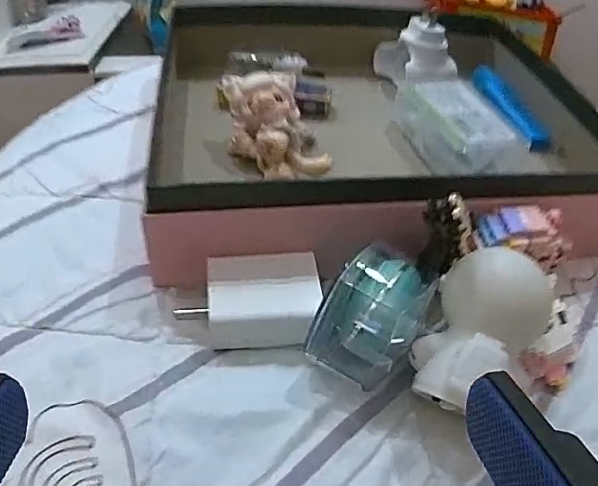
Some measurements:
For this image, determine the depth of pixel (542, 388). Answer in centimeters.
about 21.9 centimeters

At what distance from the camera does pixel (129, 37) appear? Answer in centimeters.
about 118.0 centimeters

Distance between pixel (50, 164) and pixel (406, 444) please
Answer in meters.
about 0.262 meters

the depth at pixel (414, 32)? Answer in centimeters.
about 37.6 centimeters

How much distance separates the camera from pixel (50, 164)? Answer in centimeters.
about 30.8 centimeters

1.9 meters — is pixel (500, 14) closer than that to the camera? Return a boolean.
true

